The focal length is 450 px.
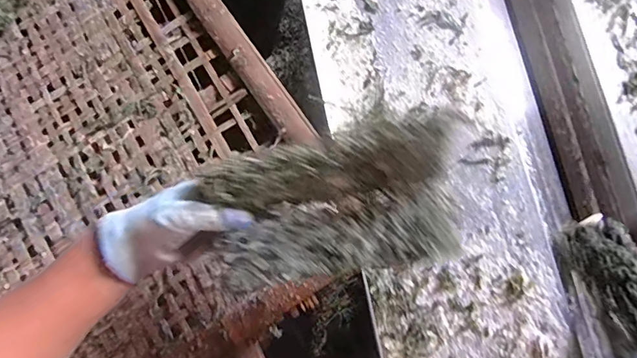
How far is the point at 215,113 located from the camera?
0.54 m

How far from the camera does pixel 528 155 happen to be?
1.856 ft

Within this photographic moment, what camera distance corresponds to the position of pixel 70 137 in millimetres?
559

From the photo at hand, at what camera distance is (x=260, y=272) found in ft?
1.26

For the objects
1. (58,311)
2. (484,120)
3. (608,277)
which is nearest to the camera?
(58,311)

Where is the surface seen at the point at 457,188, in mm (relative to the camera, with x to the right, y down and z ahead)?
(167, 12, 536)

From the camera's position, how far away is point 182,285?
0.50 m

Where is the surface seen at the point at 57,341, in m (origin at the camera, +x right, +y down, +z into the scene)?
(-0.222, 0.139, 0.388)

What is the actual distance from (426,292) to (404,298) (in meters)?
0.03

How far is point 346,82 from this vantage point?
0.58 metres

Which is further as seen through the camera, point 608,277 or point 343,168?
point 608,277

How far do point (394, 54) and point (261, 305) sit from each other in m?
0.35

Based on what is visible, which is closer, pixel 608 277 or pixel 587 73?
pixel 608 277

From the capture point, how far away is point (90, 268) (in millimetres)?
395

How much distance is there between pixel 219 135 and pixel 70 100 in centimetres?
19.6

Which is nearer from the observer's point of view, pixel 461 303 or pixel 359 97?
pixel 461 303

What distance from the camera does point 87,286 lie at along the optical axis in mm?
393

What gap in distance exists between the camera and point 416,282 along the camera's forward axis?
514 millimetres

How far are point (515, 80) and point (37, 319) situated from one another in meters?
0.58

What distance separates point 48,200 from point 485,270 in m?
0.51

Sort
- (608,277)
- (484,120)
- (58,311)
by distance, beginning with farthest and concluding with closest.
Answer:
(484,120), (608,277), (58,311)

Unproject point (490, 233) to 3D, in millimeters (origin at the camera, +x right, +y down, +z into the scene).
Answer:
(200, 64, 518)

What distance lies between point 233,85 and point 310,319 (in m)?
0.94
